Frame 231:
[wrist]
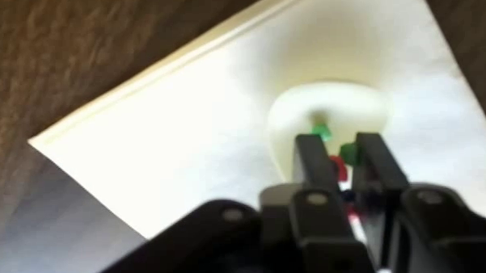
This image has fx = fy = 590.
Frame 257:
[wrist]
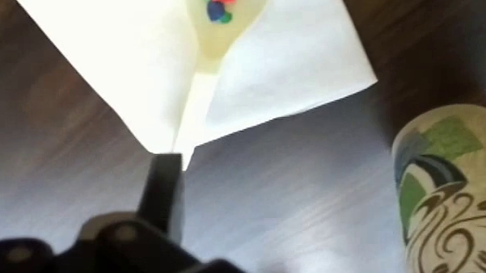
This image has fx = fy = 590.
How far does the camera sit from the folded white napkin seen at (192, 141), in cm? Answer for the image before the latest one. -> 19.2 centimetres
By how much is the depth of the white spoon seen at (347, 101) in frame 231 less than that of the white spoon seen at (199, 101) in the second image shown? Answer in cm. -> 11.6 centimetres
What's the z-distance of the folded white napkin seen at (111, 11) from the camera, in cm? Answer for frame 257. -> 25.7 centimetres
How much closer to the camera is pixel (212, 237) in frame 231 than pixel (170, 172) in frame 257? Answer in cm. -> 3.0 centimetres
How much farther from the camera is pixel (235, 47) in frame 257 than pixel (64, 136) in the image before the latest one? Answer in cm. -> 8.5 centimetres
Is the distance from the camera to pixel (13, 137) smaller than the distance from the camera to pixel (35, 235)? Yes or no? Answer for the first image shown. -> Yes
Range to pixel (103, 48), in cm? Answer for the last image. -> 27.1 centimetres
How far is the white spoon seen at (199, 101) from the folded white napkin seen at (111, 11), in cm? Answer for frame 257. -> 6.5 centimetres
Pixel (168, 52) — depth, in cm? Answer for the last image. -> 27.4 centimetres
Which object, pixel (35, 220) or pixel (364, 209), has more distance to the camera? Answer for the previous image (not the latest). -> Pixel (35, 220)
